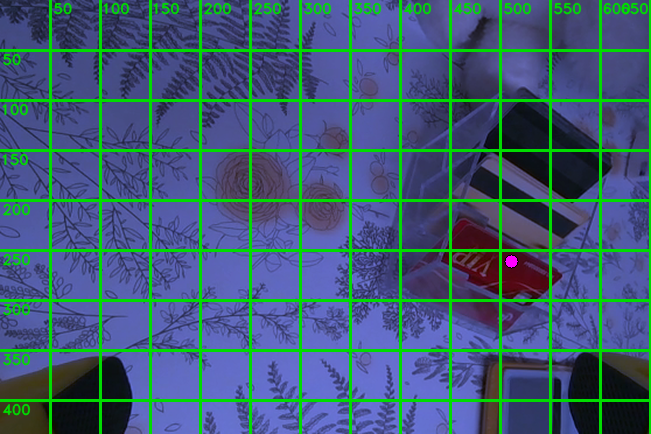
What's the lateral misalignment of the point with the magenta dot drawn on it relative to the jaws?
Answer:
99 mm to the right
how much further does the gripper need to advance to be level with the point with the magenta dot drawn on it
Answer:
158 mm
